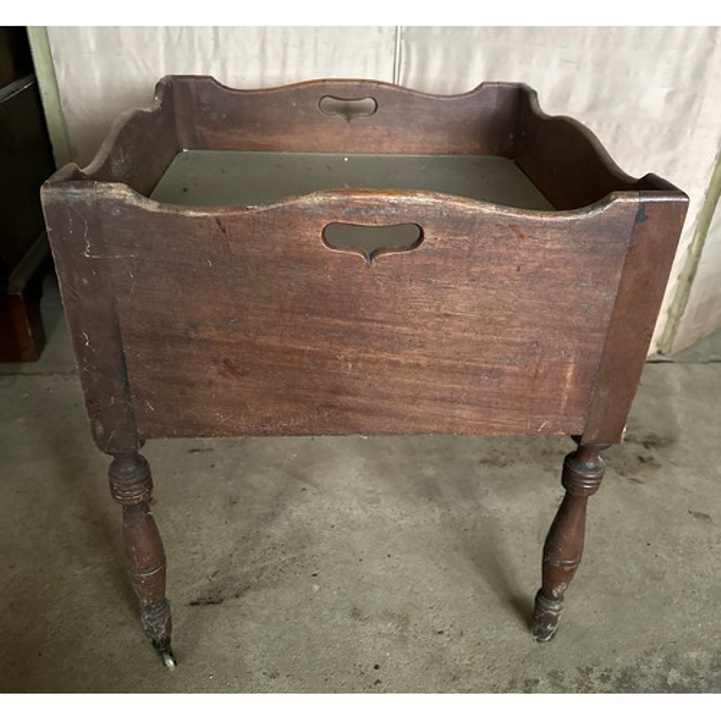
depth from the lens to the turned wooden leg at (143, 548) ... 120.0 cm.
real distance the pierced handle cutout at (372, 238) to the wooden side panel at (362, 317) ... 19.5 cm.
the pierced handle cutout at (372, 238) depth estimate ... 123.1 cm.
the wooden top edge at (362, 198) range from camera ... 99.7 cm.
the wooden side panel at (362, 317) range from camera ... 105.9 cm.
